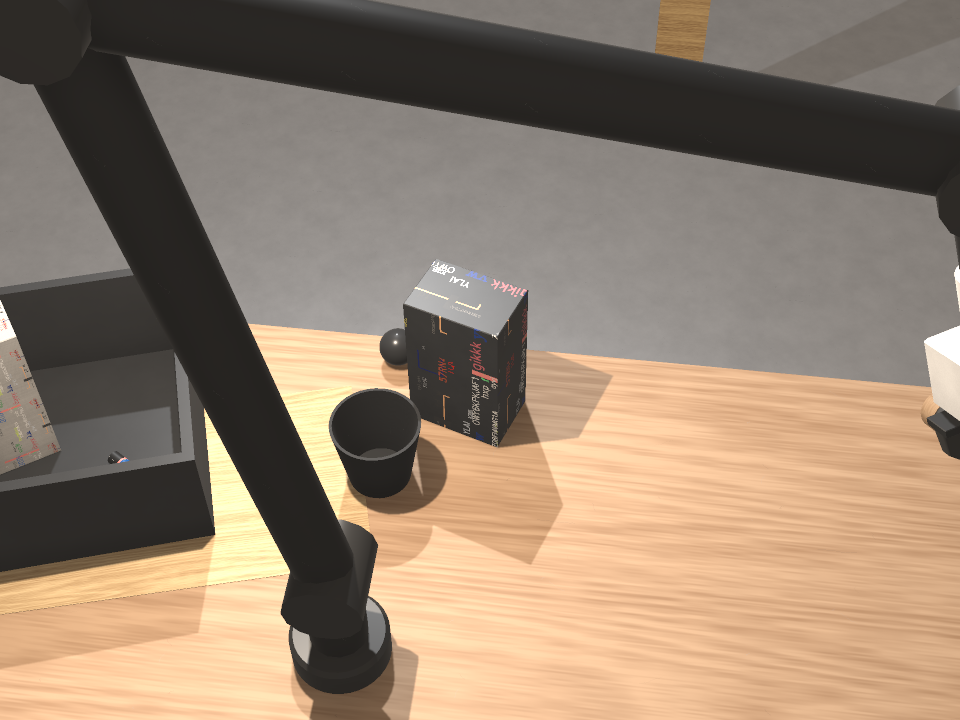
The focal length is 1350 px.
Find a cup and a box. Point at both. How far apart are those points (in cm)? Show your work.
Cup: at (376, 436), depth ~ 135.5 cm
Box: at (467, 351), depth ~ 128.0 cm
Gap in the image plane ~ 12.5 cm
Depth gap = 135.5 - 128.0 = 7.5 cm
Distance = sqrt(gap in the image plane**2 + depth gap**2) = sqrt(12.5**2 + 7.5**2) = 14.6 cm
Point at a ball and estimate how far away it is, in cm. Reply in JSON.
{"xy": [394, 347], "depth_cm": 141.6}
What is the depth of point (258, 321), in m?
2.647
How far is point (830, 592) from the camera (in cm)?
125.4
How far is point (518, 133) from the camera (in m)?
3.022
